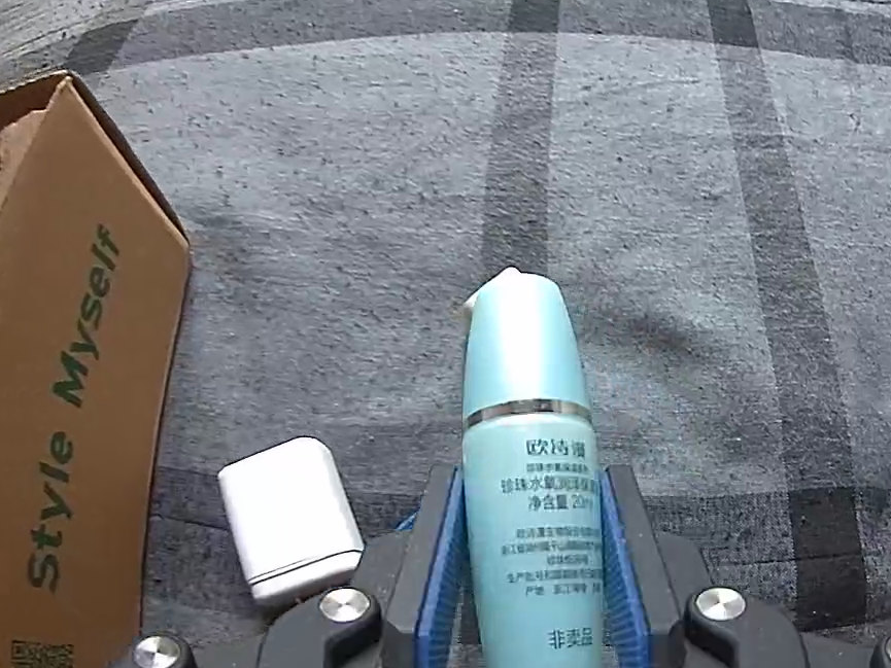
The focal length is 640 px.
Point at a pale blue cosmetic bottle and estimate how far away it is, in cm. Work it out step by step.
Location: (529, 483)
Edges: (464, 494), (601, 492)
Size in the image = sqrt((601 - 464)^2 + (494 - 492)^2) = 137 px
Actual size: about 2.5 cm
Depth = focal length * actual size / size in the image = 640 * 2.5 / 137 = 11.7 cm
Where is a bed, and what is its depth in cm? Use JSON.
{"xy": [648, 71], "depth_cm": 31.1}
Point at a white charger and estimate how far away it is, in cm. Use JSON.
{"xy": [287, 524], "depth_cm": 19.3}
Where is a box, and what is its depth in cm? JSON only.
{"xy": [30, 390], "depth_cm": 14.8}
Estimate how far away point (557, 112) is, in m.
0.30
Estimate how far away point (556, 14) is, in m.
0.33
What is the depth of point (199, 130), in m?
0.30
